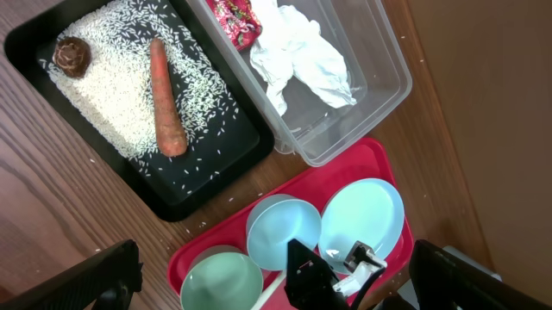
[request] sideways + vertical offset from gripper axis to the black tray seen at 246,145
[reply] left 4.6 cm / down 9.6 cm
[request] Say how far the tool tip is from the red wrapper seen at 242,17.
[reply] 33.2 cm
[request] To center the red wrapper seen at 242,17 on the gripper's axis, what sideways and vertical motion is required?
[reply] left 4.3 cm / up 7.5 cm
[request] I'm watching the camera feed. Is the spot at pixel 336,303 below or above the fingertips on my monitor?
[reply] below
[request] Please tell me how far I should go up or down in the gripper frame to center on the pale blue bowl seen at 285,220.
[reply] down 22.3 cm
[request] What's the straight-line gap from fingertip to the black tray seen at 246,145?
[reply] 32.7 cm
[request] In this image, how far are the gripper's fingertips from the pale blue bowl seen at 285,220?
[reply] 37.0 cm
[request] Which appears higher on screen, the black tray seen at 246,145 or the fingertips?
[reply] the black tray seen at 246,145
